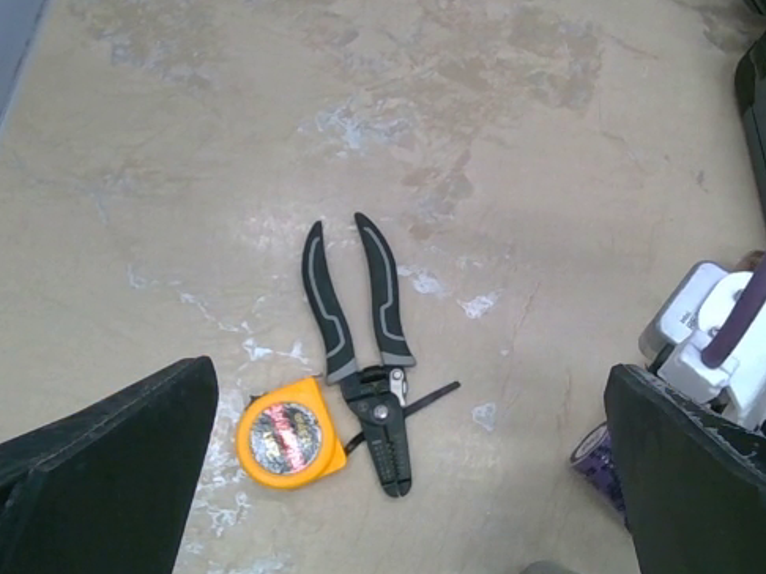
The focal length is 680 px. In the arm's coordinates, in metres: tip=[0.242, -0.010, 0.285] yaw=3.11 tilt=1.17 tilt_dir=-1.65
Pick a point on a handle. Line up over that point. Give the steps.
Handle: at (394, 354)
Going straight down, the gripper lands at: (378, 449)
Offset right in the picture ≈ 0.008 m
Offset up in the picture ≈ 0.057 m
Picture right, in the arm's axes = (cos(yaw), sin(yaw)) = (cos(3.11), sin(3.11)) = (-1.000, 0.032)
Picture up, in the arm's axes = (-sin(yaw), cos(yaw)) = (-0.032, -1.000)
Move = offset right × picture right + offset up × picture up = 0.008 × (-1.000, 0.032) + 0.057 × (-0.032, -1.000) = (-0.010, -0.057) m
Target = tip + move = (0.242, -0.010) + (-0.010, -0.057) = (0.232, -0.067) m
Length of the move = √((-0.010)² + (-0.057)²) = 0.058 m
Already lined up (within 0.02 m)? 0.058 ≥ 0.02, so no
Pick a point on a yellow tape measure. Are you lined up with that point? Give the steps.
Yellow tape measure: at (289, 447)
Going straight down, the gripper lands at: (378, 449)
Offset right in the picture ≈ -0.051 m
Offset up in the picture ≈ -0.001 m
Picture right, in the arm's axes = (cos(yaw), sin(yaw)) = (cos(3.11), sin(3.11)) = (-1.000, 0.032)
Picture up, in the arm's axes = (-sin(yaw), cos(yaw)) = (-0.032, -1.000)
Move = offset right × picture right + offset up × picture up = -0.051 × (-1.000, 0.032) + (-0.001) × (-0.032, -1.000) = (0.051, -0.001) m
Target = tip + move = (0.242, -0.010) + (0.051, -0.001) = (0.293, -0.011) m
Length of the move = √(0.051² + (-0.001)²) = 0.051 m
Lined up (within 0.02 m)? 0.051 ≥ 0.02, so no
